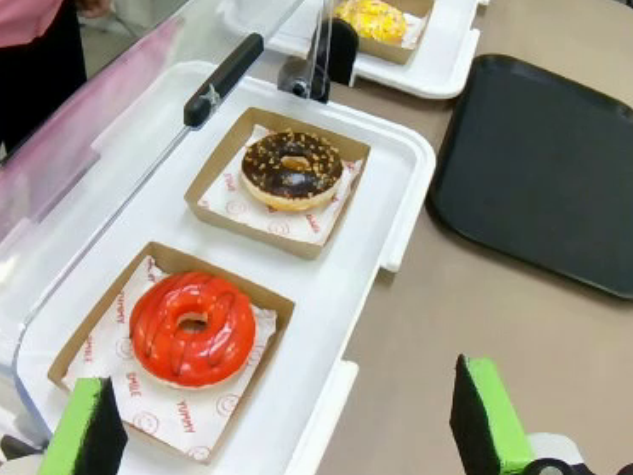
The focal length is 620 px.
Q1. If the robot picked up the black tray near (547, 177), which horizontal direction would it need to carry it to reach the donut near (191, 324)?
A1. left

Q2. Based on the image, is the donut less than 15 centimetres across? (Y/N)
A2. Y

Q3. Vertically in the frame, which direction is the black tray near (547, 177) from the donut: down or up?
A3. up

